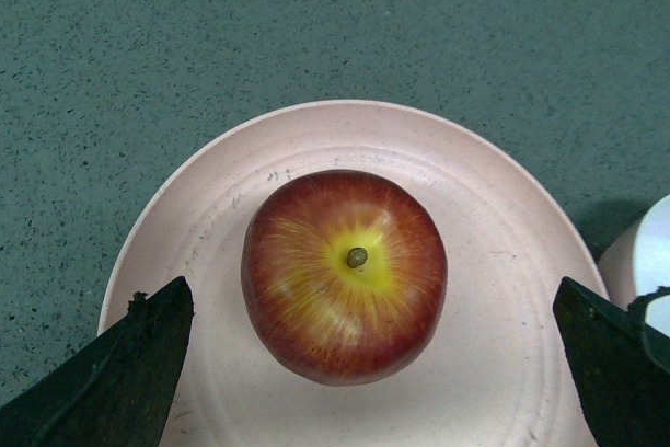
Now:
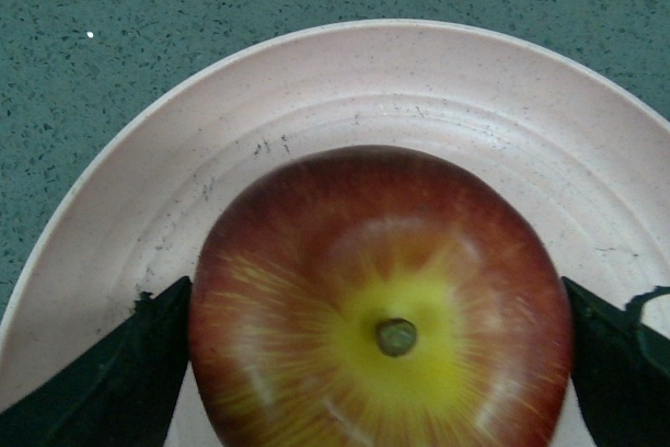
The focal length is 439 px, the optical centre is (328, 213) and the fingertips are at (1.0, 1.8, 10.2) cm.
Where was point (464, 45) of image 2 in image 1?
[406, 118]
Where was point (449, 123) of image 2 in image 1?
[397, 167]
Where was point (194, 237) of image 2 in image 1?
[225, 232]
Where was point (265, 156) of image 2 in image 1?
[274, 181]
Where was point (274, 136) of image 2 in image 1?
[281, 169]
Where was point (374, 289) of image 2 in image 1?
[346, 235]
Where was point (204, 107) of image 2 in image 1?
[238, 147]
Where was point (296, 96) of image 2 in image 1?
[297, 144]
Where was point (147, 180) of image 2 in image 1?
[199, 191]
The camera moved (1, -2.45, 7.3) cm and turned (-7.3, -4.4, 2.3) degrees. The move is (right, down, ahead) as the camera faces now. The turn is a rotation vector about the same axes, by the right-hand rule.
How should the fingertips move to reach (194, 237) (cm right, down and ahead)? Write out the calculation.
Same point in image 1: (225, 232)
Lens distortion: small
Without the rotation = (225, 232) rotated by (7.3, 4.4, -2.3) degrees = (260, 179)
Parallax in x = 260 − 194 = 66 px
Pixels from centre = 260 − 328 = -68 px
Depth = (focal length × move right − pixels from centre × move ahead) / parallax = (439 × 1 − (-68) × 7.3) / 66 = (439 − (-496.4)) / 66 = 935.4 / 66 = 14.2 cm
Right of the camera = (x − centre x) × depth / focal length = (194 − 328) × 14.2 / 439 = -4.3 cm
Down from the camera = (y − centre y) × depth / focal length = (237 − 213) × 14.2 / 439 = 0.8 cm
Offset = (right, down, depth) − fingertips = (-4.3, 0.8, 14.2) − (1.0, 1.8, 10.2) = (-5.3, -1.0, 4.0) cm
If I closed now, would that point be between the fingertips? no
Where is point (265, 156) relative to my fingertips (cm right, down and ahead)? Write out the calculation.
Same point in image 1: (274, 181)
Lens distortion: small
Without the rotation = (274, 181) rotated by (7.3, 4.4, -2.3) degrees = (305, 126)
Parallax in x = 305 − 265 = 40 px
Pixels from centre = 305 − 328 = -23 px
Depth = (focal length × move right − pixels from centre × move ahead) / parallax = (439 × 1 − (-23) × 7.3) / 40 = (439 − (-167.9)) / 40 = 606.9 / 40 = 15.2 cm
Right of the camera = (x − centre x) × depth / focal length = (265 − 328) × 15.2 / 439 = -2.2 cm
Down from the camera = (y − centre y) × depth / focal length = (156 − 213) × 15.2 / 439 = -2.0 cm
Offset = (right, down, depth) − fingertips = (-2.2, -2.0, 15.2) − (1.0, 1.8, 10.2) = (-3.2, -3.8, 5.0) cm
If I closed now, would that point be between the fingertips? no
